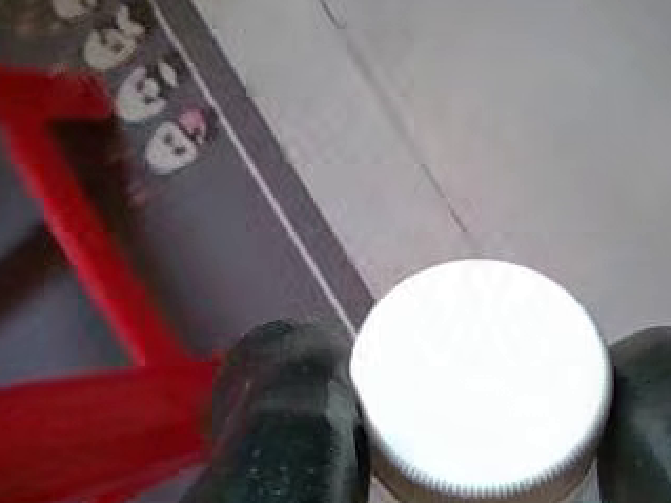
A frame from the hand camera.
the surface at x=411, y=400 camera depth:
3 inches
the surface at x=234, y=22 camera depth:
28 inches
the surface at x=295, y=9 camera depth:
28 inches
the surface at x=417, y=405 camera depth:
3 inches
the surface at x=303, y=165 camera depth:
28 inches
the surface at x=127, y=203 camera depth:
30 inches
